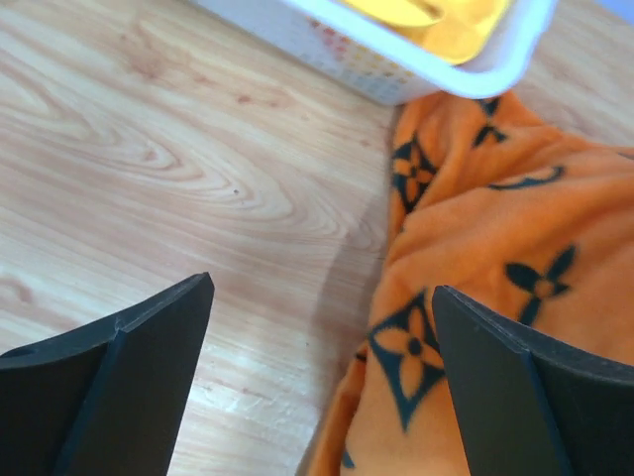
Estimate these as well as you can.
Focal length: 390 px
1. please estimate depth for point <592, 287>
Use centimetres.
Around 20.4 cm.
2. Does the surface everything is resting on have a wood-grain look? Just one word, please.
Yes
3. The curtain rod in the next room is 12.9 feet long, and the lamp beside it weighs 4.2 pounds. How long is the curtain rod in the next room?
The curtain rod in the next room is 12.9 feet long.
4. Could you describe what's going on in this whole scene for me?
A rumpled orange cloth with a dark floral pattern lies on a light wood-grain surface, next to a white plastic container with something yellow inside. Two dark gripper fingers reach in from the bottom corners, and the picture is a bit blurry.
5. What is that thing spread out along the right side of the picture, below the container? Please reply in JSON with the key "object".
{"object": "orange cloth with a dark floral pattern"}
